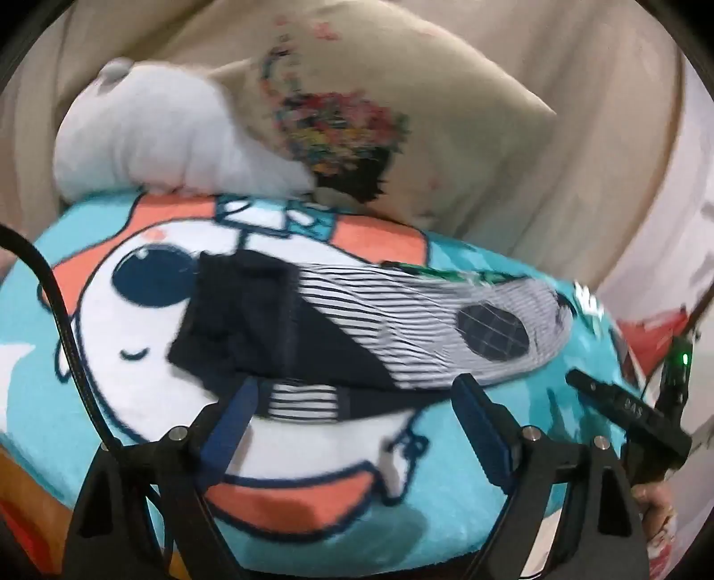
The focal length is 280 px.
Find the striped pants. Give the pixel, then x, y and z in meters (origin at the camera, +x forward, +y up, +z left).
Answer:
[357,321], at (0.211, -0.017, -0.002)

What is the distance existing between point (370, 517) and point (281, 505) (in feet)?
0.177

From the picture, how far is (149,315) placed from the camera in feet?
0.588

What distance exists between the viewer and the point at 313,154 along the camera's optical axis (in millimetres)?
288

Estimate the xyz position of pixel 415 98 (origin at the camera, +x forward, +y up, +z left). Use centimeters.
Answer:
(21.6, 20.1, -6.1)

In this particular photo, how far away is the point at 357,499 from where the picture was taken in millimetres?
135

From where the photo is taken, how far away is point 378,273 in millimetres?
259

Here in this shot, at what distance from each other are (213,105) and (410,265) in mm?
308

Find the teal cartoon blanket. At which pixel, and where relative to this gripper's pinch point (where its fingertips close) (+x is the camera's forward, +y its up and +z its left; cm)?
[313,504], offset (-0.4, -8.5, 2.4)

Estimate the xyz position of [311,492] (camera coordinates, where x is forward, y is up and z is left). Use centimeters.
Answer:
(13.2, -11.4, 2.6)

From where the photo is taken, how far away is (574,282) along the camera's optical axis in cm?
49.3

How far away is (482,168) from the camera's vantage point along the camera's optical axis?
0.304 m

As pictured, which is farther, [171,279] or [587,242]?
[587,242]

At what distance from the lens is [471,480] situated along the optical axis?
0.156 meters

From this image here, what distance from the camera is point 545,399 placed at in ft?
0.745

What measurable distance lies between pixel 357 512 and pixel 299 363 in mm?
104

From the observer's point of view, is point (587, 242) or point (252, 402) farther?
point (587, 242)

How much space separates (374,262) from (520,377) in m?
0.205

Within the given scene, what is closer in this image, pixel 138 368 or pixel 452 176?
pixel 138 368
